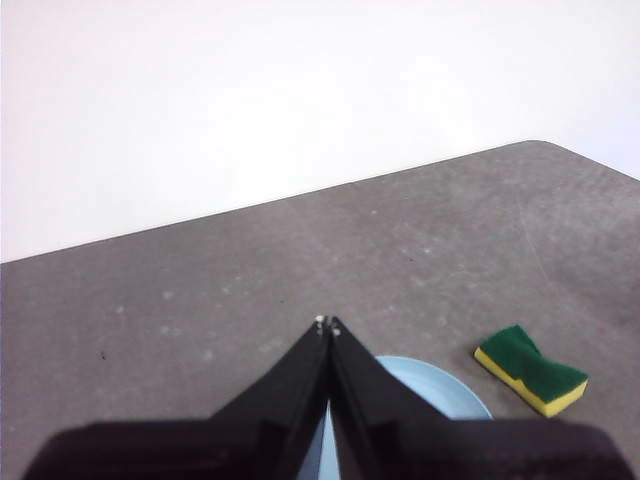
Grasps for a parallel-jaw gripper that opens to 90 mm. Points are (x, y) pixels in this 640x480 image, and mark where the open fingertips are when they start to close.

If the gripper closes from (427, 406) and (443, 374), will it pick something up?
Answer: Yes

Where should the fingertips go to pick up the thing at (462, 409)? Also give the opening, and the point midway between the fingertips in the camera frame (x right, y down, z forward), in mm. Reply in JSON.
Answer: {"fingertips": [[407, 401], [449, 369]], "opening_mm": 72, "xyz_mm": [118, 168, 528]}

